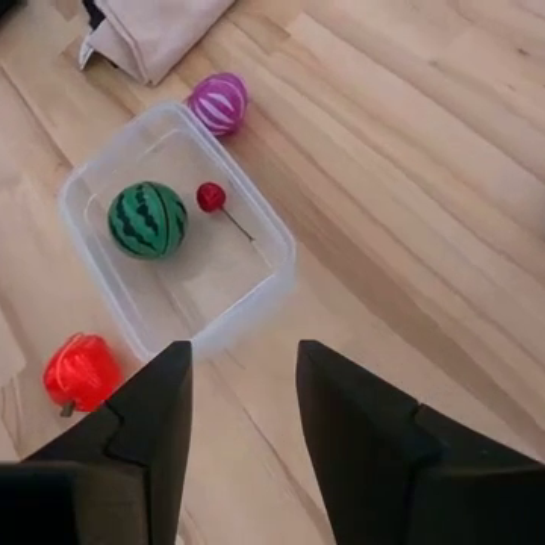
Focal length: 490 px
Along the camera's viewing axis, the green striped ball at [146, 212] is 363 mm out.
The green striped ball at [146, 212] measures 58 mm across.
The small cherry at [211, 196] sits 399 mm from the camera.
